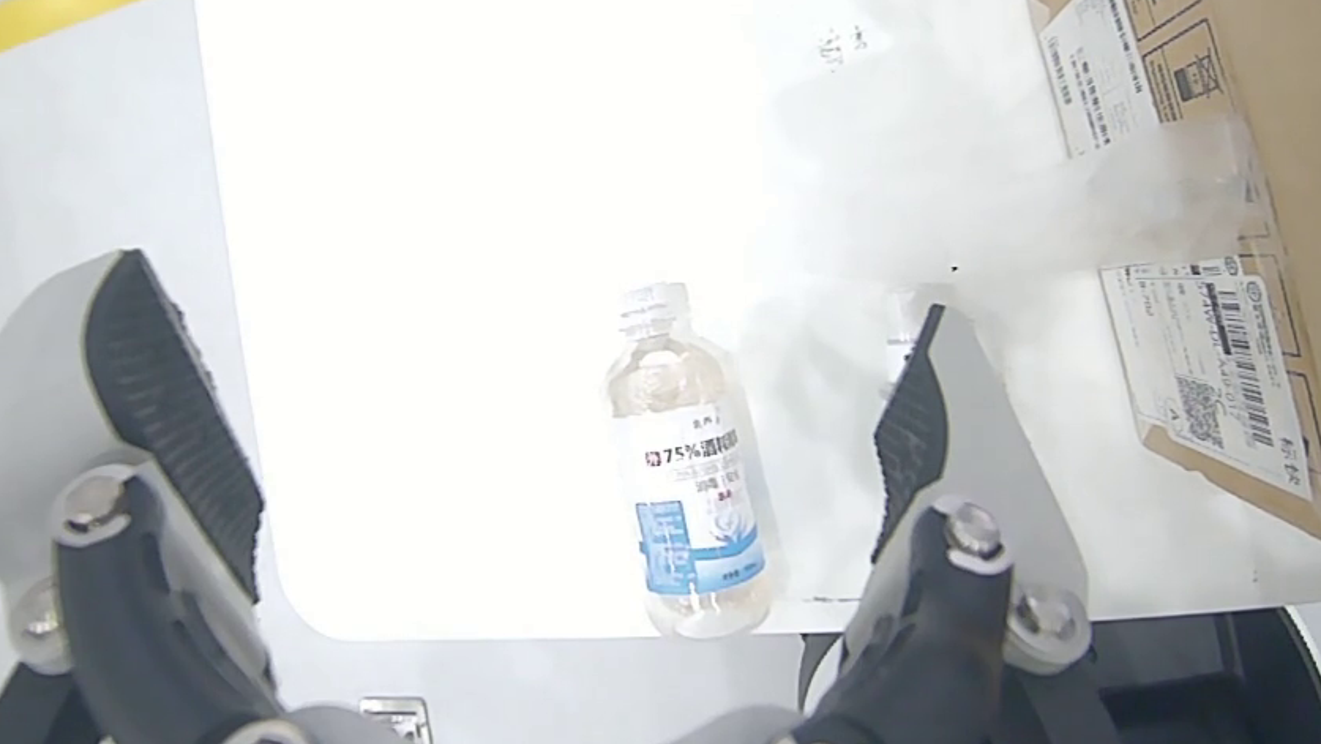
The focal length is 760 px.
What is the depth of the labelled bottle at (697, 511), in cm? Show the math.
Actual size: about 17.9 cm
Opposite edges: (647, 285), (726, 636)
Apparent size = sqrt((726 - 647)^2 + (636 - 285)^2) = 360 px
Distance = focal length * actual size / apparent size = 760 * 17.9 / 360 = 37.8 cm
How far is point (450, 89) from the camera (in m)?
0.471
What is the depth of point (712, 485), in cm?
37.0
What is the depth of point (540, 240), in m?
0.455
